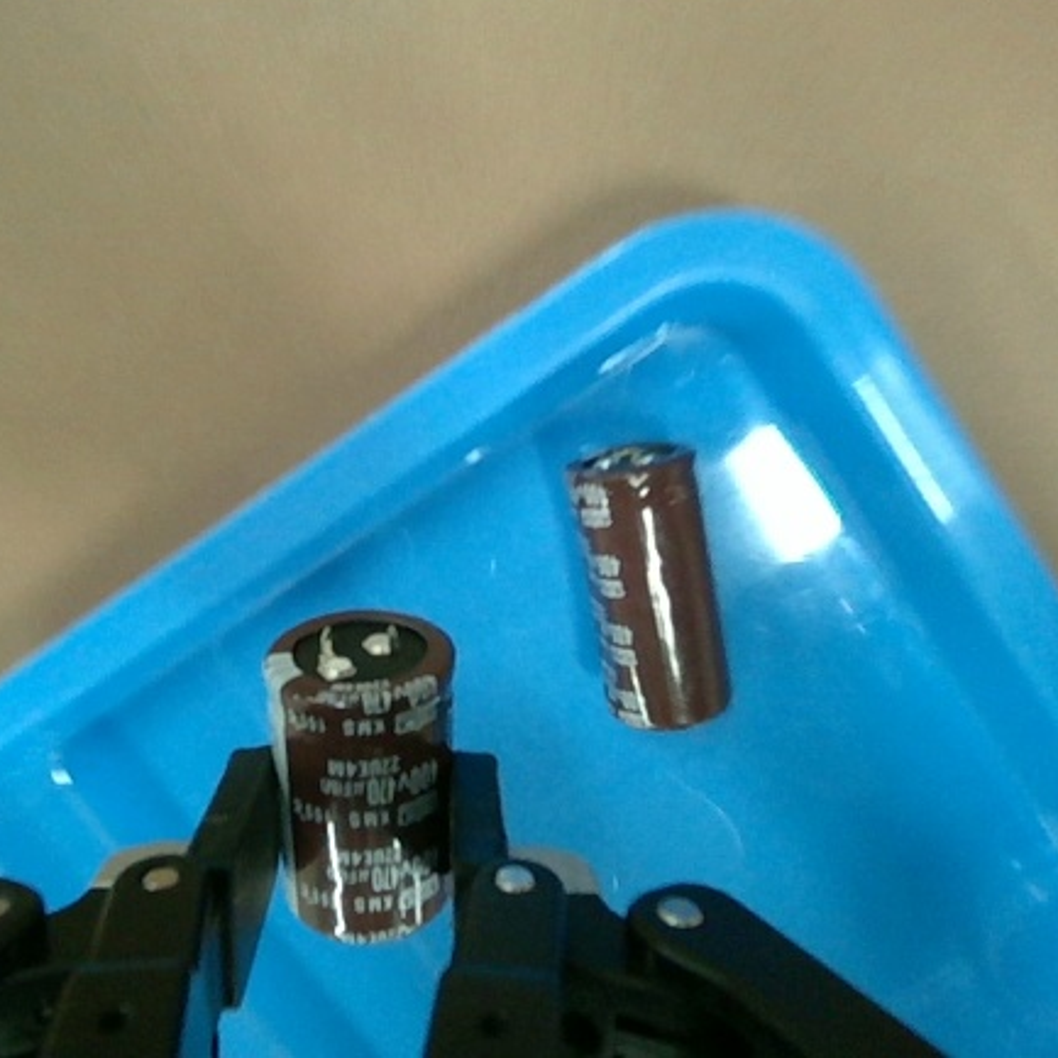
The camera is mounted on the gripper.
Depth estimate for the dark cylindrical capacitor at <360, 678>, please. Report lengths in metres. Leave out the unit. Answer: 0.148
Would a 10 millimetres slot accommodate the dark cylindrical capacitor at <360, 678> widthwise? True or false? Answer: false
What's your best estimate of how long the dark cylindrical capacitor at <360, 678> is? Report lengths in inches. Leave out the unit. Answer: 2.1
